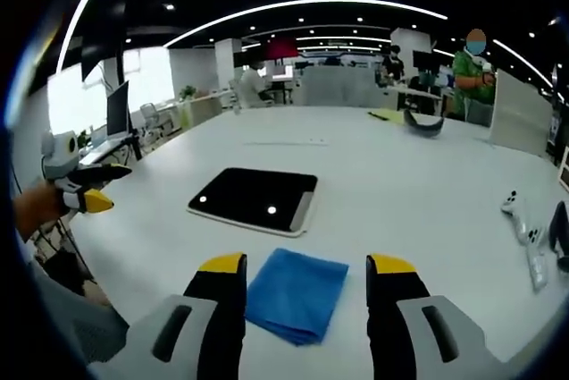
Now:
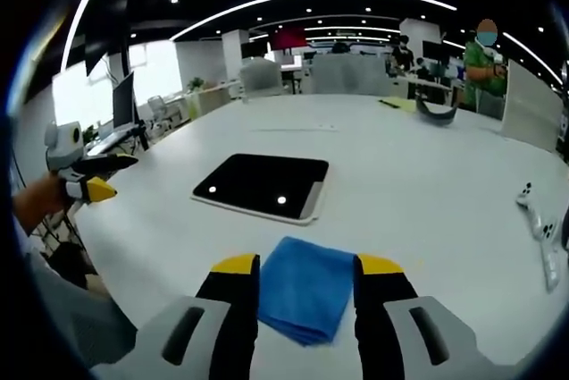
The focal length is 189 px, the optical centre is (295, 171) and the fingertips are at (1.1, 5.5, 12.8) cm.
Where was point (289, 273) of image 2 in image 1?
[281, 280]
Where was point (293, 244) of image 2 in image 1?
[284, 255]
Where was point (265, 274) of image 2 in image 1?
[259, 282]
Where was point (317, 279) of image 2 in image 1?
[307, 286]
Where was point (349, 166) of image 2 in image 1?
[339, 179]
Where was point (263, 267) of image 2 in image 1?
[257, 276]
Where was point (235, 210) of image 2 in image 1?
[228, 223]
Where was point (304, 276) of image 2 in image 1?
[295, 284]
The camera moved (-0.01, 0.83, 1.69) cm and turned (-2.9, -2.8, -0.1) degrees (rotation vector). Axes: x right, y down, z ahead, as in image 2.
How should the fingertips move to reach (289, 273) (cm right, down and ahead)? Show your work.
In image 1: (281, 280)
Lens distortion: too large to triangulate
Estimated depth ≈ 17.1 cm
Right of the camera ≈ -0.6 cm
Down from the camera ≈ 10.2 cm
Offset = (right, down, depth) - fingertips = (-0.6, 10.2, 17.1) - (1.1, 5.5, 12.8) = (-1.7, 4.7, 4.3) cm
If I closed now, would that point be between the fingertips? no
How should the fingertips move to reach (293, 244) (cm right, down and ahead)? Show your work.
In image 1: (284, 255)
Lens distortion: small
With the camera's turn undone = (284, 255) rotated by (2.9, 2.8, 0.1) degrees = (293, 244)
Parallax in x = 293 - 293 = 0 px, too small to triangulate
Estimated depth ≈ 20.3 cm
Right of the camera ≈ -0.2 cm
Down from the camera ≈ 8.3 cm
Offset = (right, down, depth) - fingertips = (-0.2, 8.3, 20.3) - (1.1, 5.5, 12.8) = (-1.3, 2.8, 7.5) cm
If I closed now, would that point be between the fingertips? no
